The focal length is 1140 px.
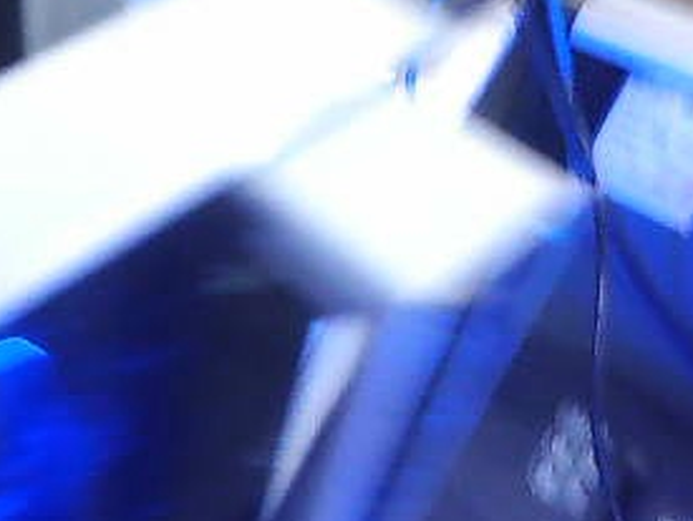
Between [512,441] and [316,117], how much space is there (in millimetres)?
585

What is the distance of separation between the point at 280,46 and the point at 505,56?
50.9 centimetres

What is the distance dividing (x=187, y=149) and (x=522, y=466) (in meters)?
0.59

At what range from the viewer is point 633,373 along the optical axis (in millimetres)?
786

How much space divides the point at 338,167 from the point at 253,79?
2.1 cm

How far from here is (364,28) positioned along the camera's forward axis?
0.615 ft

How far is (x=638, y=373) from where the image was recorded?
30.99 inches

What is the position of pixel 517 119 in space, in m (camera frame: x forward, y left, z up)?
(0.704, -0.102, 0.085)

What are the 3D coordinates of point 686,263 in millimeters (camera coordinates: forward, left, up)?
(718, -202, -1)

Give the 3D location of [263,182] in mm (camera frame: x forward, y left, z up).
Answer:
(165, 12, 11)

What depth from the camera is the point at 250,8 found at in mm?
186

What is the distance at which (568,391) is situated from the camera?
76.3 centimetres

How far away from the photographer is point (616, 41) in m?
0.64

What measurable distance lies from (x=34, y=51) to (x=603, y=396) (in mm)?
582

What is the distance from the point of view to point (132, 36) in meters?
0.18

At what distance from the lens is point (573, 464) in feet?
2.39

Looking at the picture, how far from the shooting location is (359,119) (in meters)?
0.17
